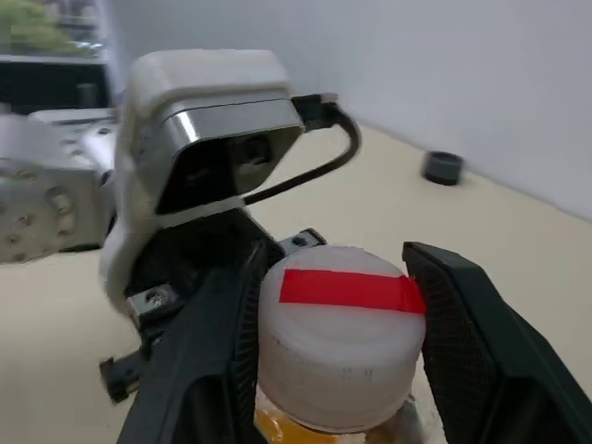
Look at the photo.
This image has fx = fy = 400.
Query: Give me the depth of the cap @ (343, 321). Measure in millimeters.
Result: about 81 millimeters
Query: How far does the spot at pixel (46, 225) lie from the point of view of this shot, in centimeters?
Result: about 16.9 centimeters
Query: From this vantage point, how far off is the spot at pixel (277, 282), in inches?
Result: about 3.5 inches
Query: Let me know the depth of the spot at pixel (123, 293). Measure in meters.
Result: about 0.154 meters
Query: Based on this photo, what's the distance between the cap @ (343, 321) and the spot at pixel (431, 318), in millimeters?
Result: about 19 millimeters
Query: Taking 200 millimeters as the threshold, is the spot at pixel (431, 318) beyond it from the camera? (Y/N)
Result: N
